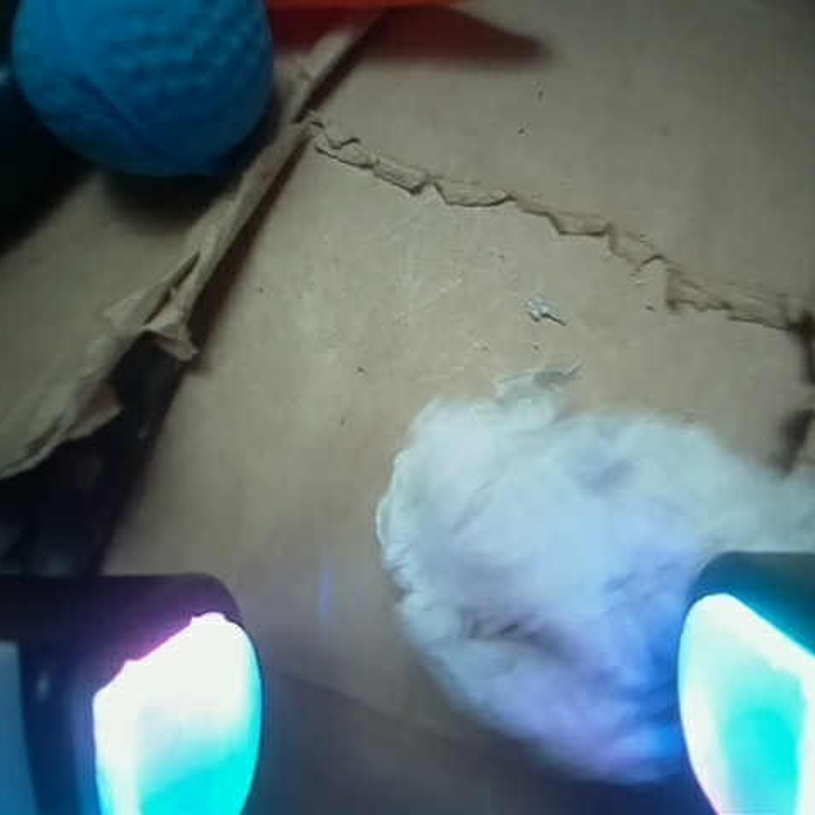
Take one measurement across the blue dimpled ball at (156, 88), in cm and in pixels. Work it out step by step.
Actual span ≈ 3.6 cm
Opposite edges: (22, 88), (270, 88)
Apparent span = 270 − 22 = 248 px
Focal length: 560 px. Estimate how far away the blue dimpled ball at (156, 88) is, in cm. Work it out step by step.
Depth = focal length × actual span ÷ apparent span = 560 × 3.6 ÷ 248 = 8.1 cm
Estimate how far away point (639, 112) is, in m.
0.103
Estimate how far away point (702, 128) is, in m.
0.101
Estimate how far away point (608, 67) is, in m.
0.104
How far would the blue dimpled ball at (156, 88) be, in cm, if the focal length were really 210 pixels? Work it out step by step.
Depth = focal length × actual span ÷ apparent span = 210 × 3.6 ÷ 248 = 3.0 cm
